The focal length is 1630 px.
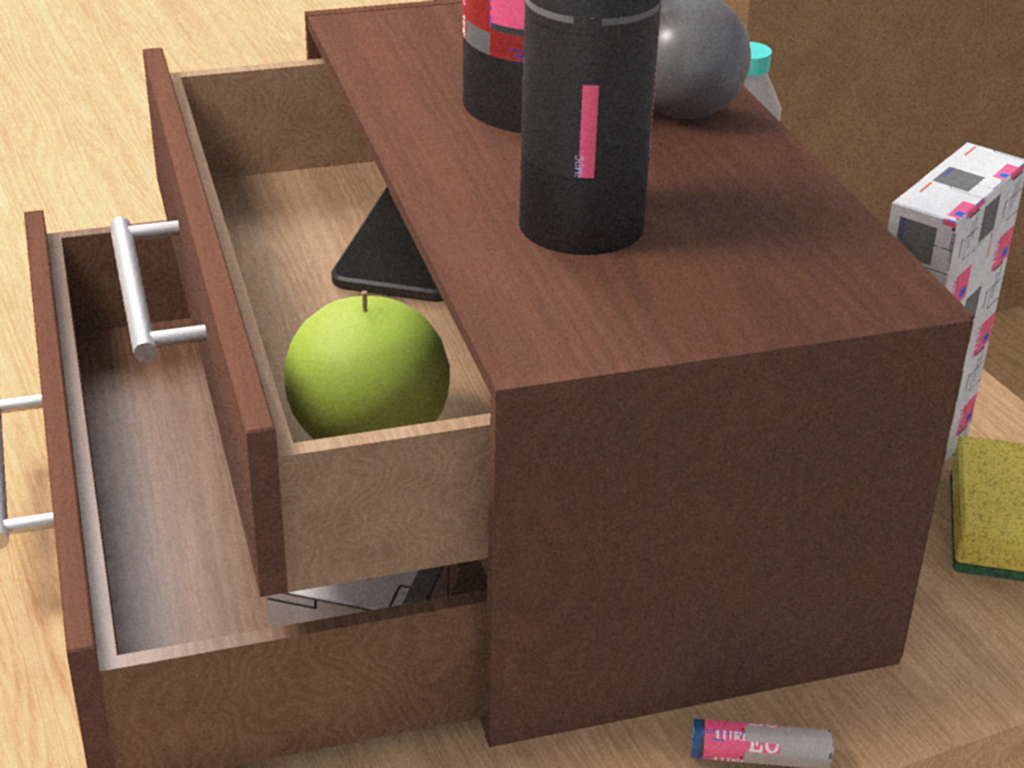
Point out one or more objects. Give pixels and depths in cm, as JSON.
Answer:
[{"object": "battery", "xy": [761, 744], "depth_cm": 75.8}]

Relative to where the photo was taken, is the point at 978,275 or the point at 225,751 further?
the point at 978,275

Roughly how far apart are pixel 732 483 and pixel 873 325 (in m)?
0.09

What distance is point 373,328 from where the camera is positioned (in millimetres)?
744

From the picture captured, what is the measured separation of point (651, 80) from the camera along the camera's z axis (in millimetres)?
724

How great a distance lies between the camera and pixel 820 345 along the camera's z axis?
2.282ft

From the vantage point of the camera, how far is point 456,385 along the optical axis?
2.736 feet

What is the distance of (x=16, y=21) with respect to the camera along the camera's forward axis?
4.978ft

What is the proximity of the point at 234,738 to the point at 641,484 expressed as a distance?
220 mm

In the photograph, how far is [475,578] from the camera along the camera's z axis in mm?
859

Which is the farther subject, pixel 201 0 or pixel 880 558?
pixel 201 0

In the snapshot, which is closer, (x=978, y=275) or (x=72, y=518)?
(x=72, y=518)

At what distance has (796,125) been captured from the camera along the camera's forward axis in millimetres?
2090

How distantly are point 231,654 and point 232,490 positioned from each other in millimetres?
215

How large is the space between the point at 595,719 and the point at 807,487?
155 millimetres

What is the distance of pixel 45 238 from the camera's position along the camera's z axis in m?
0.98

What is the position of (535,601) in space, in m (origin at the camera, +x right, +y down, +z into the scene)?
(0.011, 0.098, 0.730)

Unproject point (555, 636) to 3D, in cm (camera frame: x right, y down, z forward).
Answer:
(2.0, 11.6, 74.6)
